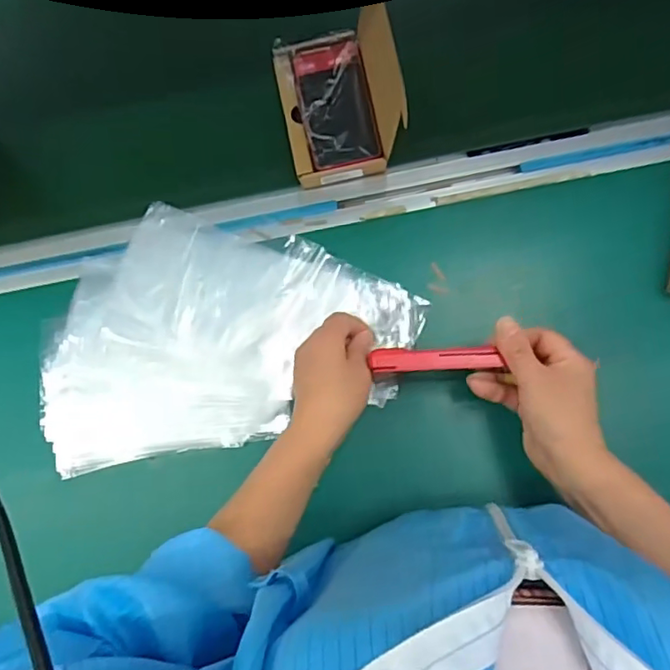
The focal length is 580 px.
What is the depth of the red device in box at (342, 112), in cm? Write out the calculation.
Endpoints: (321, 45), (348, 163)
Actual size ≈ 11.1 cm
Size in the image = √((348 − 321)² + (163 − 45)²) = 121 px
Depth = focal length × actual size ÷ size in the image = 580 × 11.1 ÷ 121 = 53.2 cm
